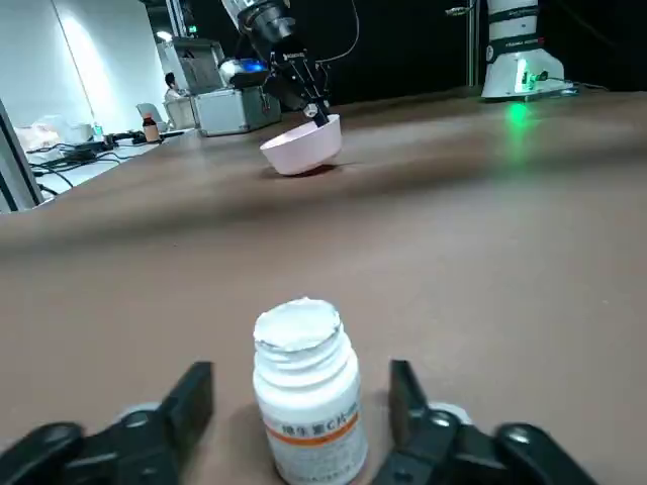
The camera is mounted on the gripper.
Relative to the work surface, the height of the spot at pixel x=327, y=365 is 0.045 meters.
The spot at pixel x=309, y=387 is 0.041 meters above the work surface.
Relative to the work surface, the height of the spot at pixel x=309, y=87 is 0.107 meters.
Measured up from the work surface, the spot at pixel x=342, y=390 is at 0.037 meters.
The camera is 0.123 meters above the work surface.
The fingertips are 0.016 meters off the work surface.
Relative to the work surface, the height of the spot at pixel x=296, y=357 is 0.049 meters.
